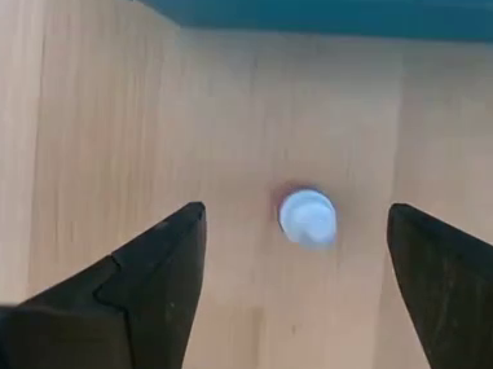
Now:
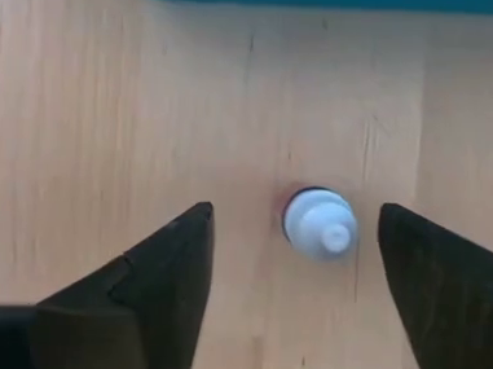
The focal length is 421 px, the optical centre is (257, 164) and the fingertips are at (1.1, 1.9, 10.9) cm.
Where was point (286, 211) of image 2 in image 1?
[281, 207]
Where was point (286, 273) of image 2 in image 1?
[281, 259]
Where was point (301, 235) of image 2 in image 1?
[292, 228]
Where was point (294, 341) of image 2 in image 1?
[287, 312]
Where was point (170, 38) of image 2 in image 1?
[187, 57]
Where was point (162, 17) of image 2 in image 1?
[180, 39]
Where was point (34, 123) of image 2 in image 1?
[72, 129]
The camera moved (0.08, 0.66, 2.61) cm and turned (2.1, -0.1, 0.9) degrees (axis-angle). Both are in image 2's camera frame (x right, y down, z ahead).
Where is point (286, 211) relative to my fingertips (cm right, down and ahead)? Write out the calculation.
Same point in image 1: (281, 207)
Lens distortion: small
Without the rotation = (281, 207) rotated by (-2.1, 0.1, -0.9) degrees = (283, 222)
Disparity in y = 222 - 211 = 11 px
Pixels from centre = 222 - 164 = 58 px
Depth = (focal length * move down - pixels from centre * move ahead) / disparity = (421 * 0.66 - 58 * 2.61) / 11 = (277.86 - 151.38) / 11 = 126.48 / 11 = 11.5 cm
Right of the camera = (x - centre x) * depth / focal length = (286 - 257) * 11.5 / 421 = 0.8 cm
Down from the camera = (y - centre y) * depth / focal length = (211 - 164) * 11.5 / 421 = 1.3 cm
From the fingertips = (right, down, depth) - fingertips = (0.8, 1.3, 11.5) - (1.1, 1.9, 10.9) = (-0.3, -0.6, 0.6) cm
Is that point where the fingertips would close? maybe
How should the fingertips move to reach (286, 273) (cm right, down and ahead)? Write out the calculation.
Same point in image 1: (281, 259)
Lens distortion: small
Without the rotation = (281, 259) rotated by (-2.1, 0.1, -0.9) degrees = (284, 275)
Disparity in x = 284 - 286 = -2 px, too small to triangulate
Depth ~ 13.7 cm
Right of the camera = (x - centre x) * depth / focal length = (286 - 257) * 13.7 / 421 = 0.9 cm
Down from the camera = (y - centre y) * depth / focal length = (273 - 164) * 13.7 / 421 = 3.5 cm
From the fingertips = (right, down, depth) - fingertips = (0.9, 3.5, 13.7) - (1.1, 1.9, 10.9) = (-0.2, 1.6, 2.8) cm
Is that point where the fingertips would close? no
